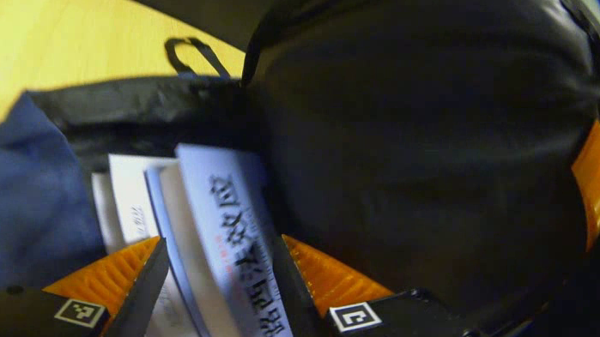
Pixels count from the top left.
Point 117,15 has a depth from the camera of 251 millimetres.
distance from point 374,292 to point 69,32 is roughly 357 millimetres
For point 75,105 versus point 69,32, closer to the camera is point 75,105.
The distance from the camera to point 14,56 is 118 millimetres.
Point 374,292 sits 96 millimetres from the camera.
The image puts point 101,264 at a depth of 88 millimetres.
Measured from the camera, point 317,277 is 110 millimetres away.
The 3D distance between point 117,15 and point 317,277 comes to 402 millimetres.
